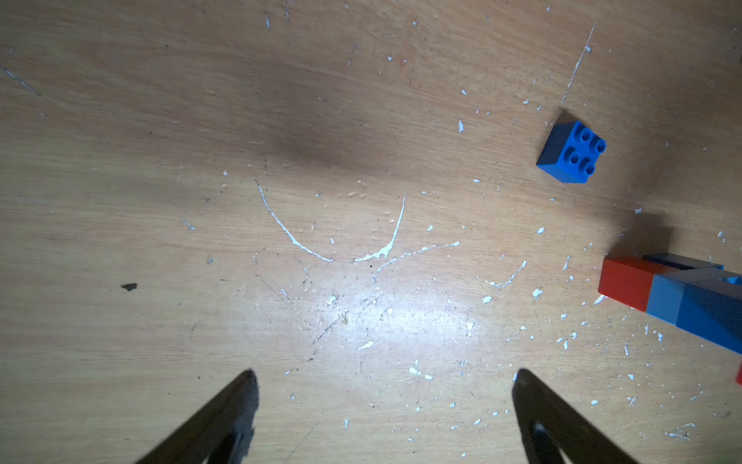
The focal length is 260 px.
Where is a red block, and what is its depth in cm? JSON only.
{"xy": [627, 274], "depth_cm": 22.8}
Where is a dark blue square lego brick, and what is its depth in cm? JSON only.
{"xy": [573, 150], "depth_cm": 18.7}
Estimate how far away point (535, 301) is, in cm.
23.6
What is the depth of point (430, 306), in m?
0.213
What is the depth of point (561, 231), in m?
0.226
